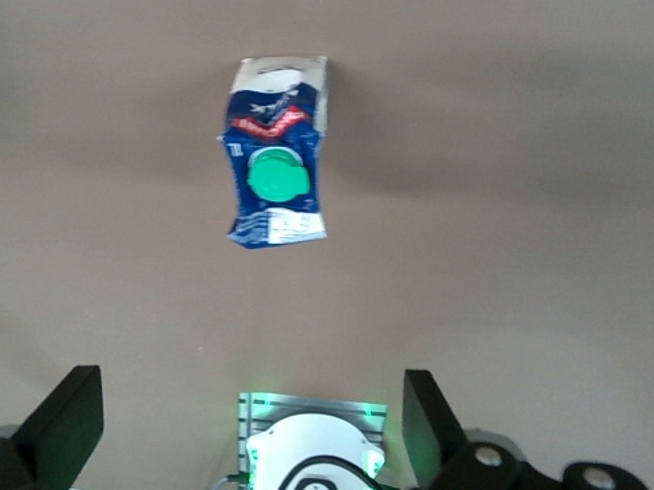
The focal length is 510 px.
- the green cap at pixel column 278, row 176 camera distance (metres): 0.301
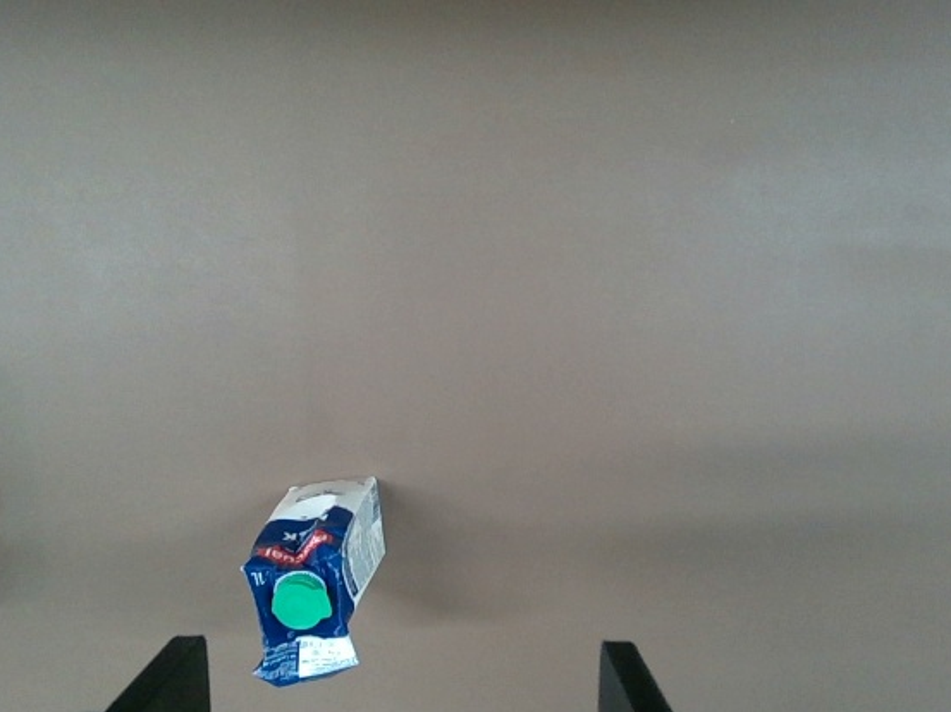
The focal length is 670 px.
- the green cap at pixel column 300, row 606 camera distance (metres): 0.386
